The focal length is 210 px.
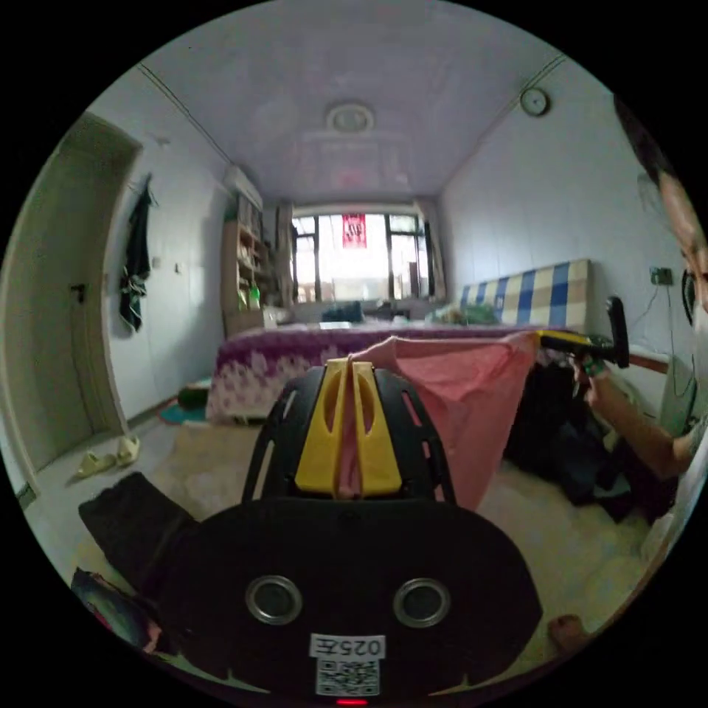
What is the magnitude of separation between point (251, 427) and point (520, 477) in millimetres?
1356

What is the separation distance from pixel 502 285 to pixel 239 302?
3.010 m

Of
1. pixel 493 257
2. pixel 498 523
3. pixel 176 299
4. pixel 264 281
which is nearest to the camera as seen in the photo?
pixel 498 523

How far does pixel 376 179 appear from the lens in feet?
8.364

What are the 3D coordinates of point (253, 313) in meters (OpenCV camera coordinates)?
(-1.193, -0.555, 2.187)

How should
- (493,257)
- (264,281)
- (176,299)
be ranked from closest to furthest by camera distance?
1. (176,299)
2. (493,257)
3. (264,281)

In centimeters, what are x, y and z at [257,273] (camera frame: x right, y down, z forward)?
(-140.0, -124.0, 259.0)

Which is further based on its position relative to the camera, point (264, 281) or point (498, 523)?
point (264, 281)

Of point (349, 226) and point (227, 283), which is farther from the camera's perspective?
point (349, 226)

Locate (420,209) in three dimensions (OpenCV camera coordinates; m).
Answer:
(1.116, -2.698, 3.041)

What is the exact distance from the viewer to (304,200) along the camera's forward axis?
2895 mm

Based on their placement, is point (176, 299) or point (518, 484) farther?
point (176, 299)

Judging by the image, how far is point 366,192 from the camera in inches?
113.47

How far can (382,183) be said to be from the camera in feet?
8.666

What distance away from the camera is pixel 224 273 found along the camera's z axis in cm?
209.0

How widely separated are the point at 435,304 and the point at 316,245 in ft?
7.456

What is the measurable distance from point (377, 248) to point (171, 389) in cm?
353.9

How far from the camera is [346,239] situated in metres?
3.250

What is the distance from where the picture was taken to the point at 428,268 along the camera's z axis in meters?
3.297

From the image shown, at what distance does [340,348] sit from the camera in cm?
96.9

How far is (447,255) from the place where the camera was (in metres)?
3.049

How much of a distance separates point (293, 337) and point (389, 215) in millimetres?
3451

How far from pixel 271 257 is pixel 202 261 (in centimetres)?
140.8
